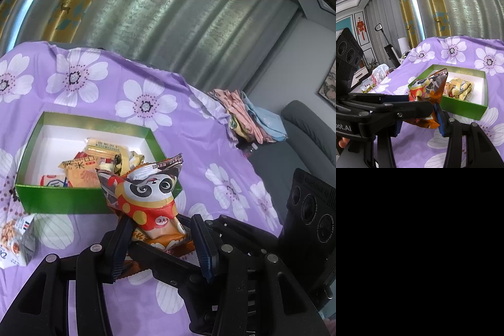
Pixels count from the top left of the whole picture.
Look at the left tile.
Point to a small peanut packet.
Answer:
(17, 237)

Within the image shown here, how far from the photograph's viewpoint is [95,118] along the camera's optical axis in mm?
313

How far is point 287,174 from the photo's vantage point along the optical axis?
0.68m

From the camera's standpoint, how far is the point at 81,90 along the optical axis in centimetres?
44.7

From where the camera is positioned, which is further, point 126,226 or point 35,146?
point 35,146

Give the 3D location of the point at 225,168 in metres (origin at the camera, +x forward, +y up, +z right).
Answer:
(0.658, -0.001, 0.246)

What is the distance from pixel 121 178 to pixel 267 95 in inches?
61.62

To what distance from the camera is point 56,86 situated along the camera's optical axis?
15.42 inches

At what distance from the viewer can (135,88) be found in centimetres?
53.7

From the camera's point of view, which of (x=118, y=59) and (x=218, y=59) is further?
(x=218, y=59)

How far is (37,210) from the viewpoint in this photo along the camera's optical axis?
17.2 cm

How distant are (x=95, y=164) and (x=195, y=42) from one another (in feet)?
3.62

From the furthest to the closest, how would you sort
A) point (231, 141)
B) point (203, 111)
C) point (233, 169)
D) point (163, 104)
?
point (231, 141) > point (233, 169) > point (203, 111) > point (163, 104)

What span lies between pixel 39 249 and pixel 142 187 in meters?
0.19

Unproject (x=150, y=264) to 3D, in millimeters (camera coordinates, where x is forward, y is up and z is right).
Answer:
(88, -61, -11)

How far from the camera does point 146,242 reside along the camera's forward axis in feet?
0.33

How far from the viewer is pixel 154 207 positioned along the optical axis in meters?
0.10

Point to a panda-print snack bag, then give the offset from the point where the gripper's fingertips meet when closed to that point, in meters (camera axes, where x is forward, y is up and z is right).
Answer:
(148, 196), offset (-0.024, 0.023, -0.008)

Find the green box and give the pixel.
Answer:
(60, 204)

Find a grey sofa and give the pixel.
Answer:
(305, 144)

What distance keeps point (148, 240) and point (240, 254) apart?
63mm
